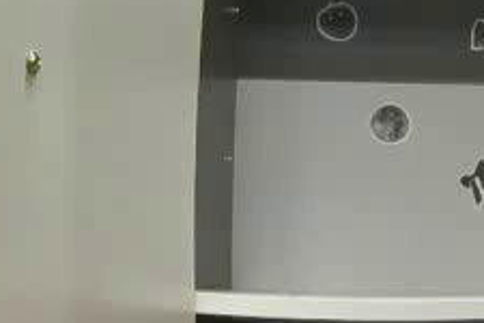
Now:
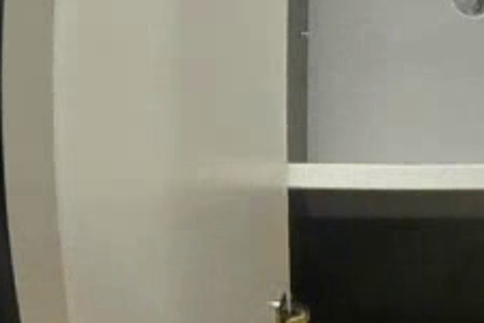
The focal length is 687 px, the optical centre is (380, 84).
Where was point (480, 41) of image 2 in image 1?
[396, 168]
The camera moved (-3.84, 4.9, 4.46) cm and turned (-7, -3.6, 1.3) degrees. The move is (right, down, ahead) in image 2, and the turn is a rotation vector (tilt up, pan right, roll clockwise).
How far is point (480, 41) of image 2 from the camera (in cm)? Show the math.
Same point in image 1: (396, 168)
Lens distortion: too large to triangulate
Depth by eye: about 64.5 cm
